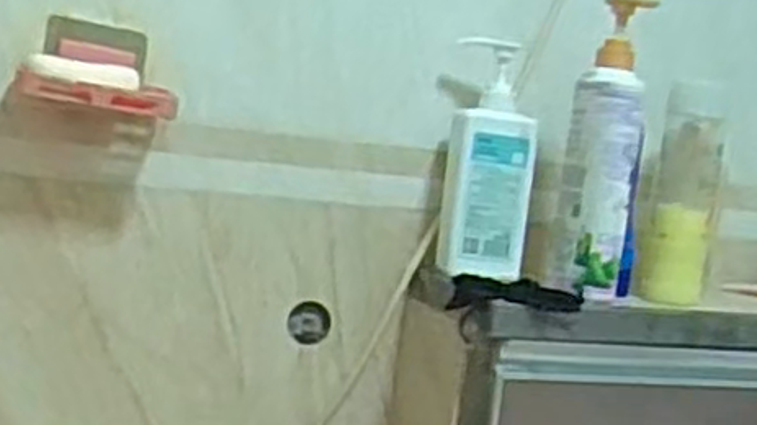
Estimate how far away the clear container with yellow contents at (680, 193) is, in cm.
106.3
